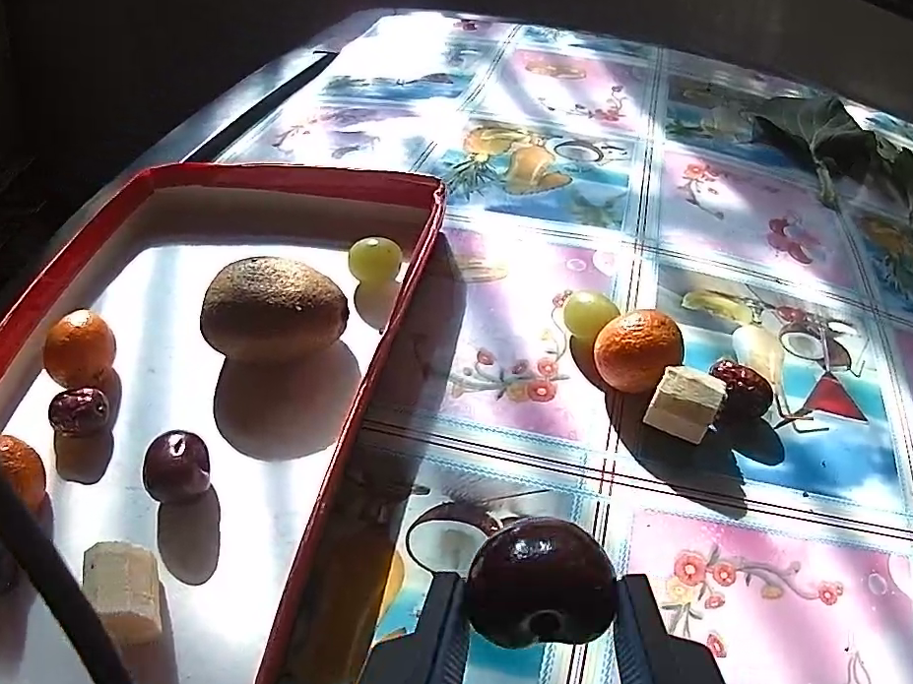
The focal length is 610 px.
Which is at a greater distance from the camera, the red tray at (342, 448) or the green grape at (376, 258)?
the green grape
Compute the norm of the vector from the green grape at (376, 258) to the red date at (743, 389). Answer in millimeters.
172 mm
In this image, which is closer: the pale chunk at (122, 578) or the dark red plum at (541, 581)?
the dark red plum
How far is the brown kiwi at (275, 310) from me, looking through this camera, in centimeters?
21.7 cm
